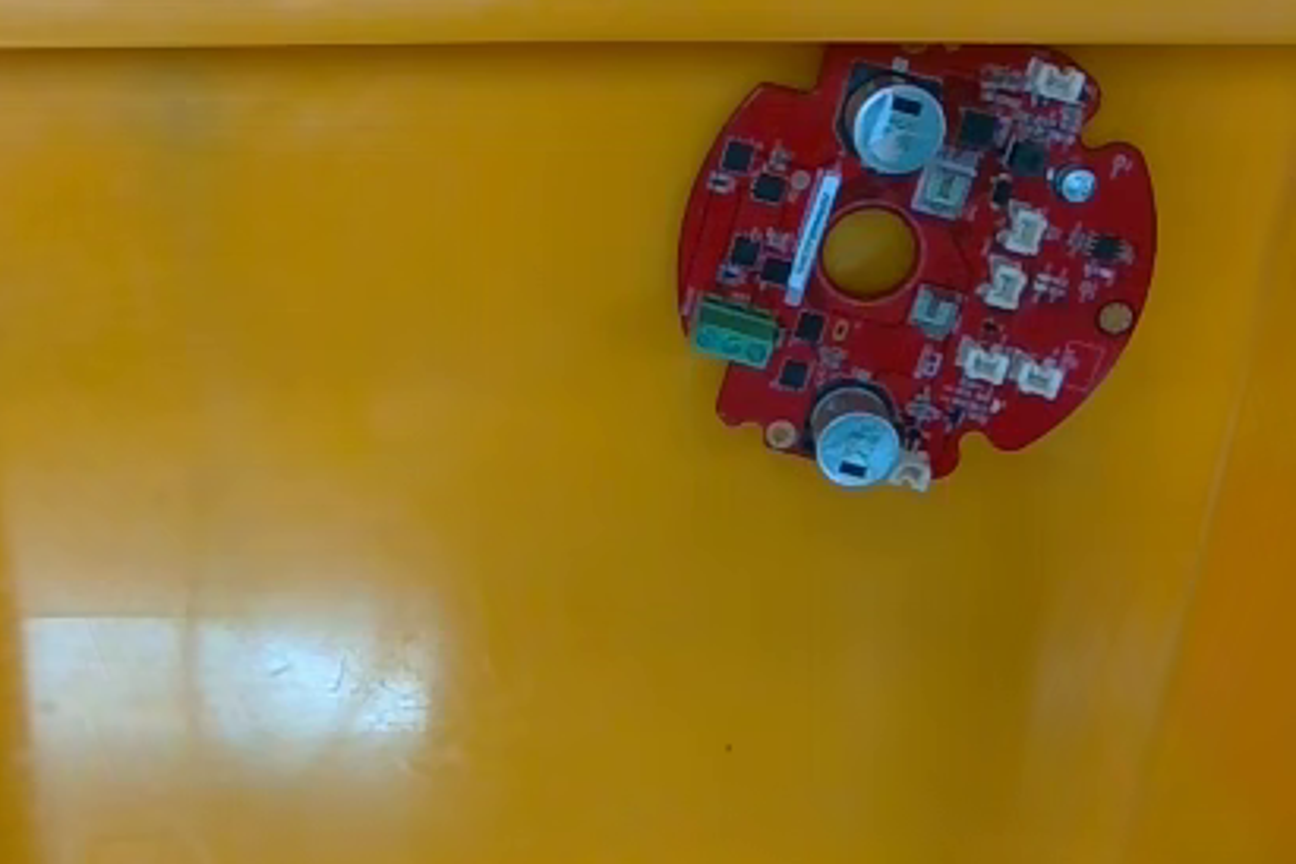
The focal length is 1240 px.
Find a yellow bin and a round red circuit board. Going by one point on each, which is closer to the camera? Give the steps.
Yellow bin: at (256, 632), depth ≈ 28.9 cm
Round red circuit board: at (893, 263), depth ≈ 24.9 cm
Compare the depths: 24.9 < 28.9
Answer: round red circuit board
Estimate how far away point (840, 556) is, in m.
0.283
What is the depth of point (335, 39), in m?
0.176
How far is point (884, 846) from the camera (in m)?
0.316
